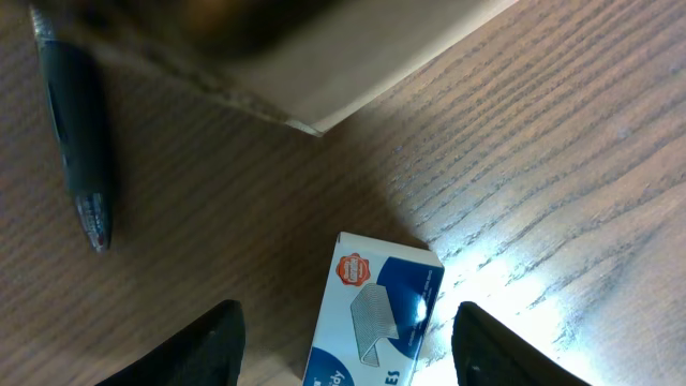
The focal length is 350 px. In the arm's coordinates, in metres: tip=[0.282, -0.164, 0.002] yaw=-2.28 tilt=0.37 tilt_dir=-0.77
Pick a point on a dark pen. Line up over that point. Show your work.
Dark pen: at (74, 128)
Spot straight below the gripper: (342, 316)
Error right in the picture ~ -0.073 m
Error up in the picture ~ 0.052 m
Picture right, in the arm's axes = (cos(yaw), sin(yaw)) = (cos(-2.28), sin(-2.28)) = (-0.651, -0.759)
Picture up, in the arm's axes = (-sin(yaw), cos(yaw)) = (0.759, -0.651)
Move = error right * picture right + error up * picture up = -0.073 * (-0.651, -0.759) + 0.052 * (0.759, -0.651) = (0.087, 0.022) m
New position = tip + move = (0.282, -0.164) + (0.087, 0.022) = (0.369, -0.142) m
Length of the move = sqrt(0.087**2 + 0.022**2) = 0.090 m
Lined up already (within 0.02 m)? 0.090 >= 0.02, so no
